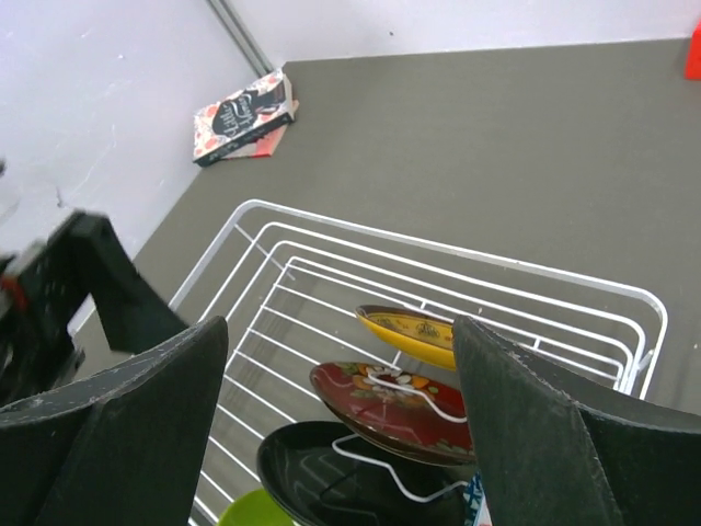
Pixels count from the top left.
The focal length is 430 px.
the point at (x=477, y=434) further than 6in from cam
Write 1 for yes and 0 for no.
0
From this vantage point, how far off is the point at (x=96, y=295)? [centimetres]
24.7cm.
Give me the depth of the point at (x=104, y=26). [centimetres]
Its depth is about 68.7cm.
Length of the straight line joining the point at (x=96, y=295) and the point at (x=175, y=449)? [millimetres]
About 181mm.
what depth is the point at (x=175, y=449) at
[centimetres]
10.2cm from the camera.
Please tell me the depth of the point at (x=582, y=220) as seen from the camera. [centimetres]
It's about 42.4cm away.
